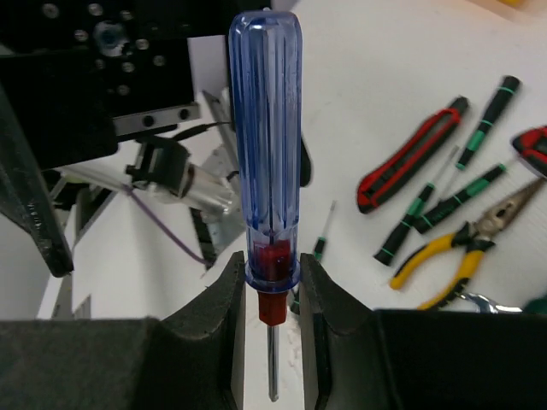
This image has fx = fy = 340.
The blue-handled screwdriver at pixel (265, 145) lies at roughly 10.9 centimetres from the camera.
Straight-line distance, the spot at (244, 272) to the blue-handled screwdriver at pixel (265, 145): 4.4 centimetres.
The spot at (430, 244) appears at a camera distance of 32.4 centimetres.
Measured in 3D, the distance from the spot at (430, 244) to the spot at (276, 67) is 28.1 centimetres.
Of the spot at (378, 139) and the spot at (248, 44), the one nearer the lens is the spot at (248, 44).
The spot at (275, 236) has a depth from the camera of 12.6 centimetres.
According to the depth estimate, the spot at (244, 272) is 11.7 centimetres from the camera.
